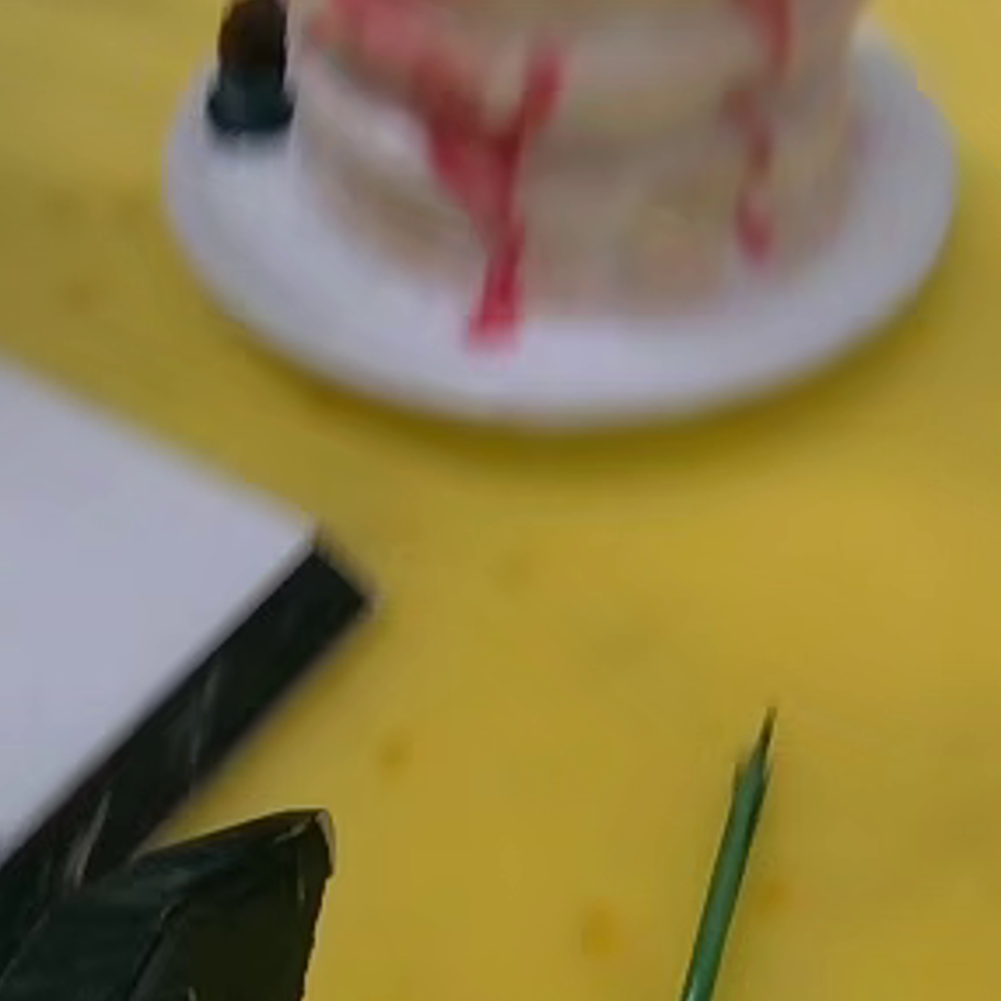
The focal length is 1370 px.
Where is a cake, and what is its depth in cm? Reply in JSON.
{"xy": [572, 75], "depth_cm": 15.9}
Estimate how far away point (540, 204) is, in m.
0.17
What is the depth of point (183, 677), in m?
0.16
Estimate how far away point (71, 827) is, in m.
0.15
